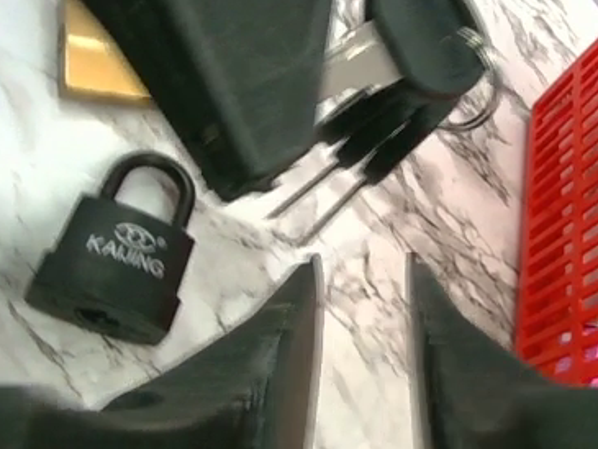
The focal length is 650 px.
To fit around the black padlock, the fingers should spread 2.0 in.
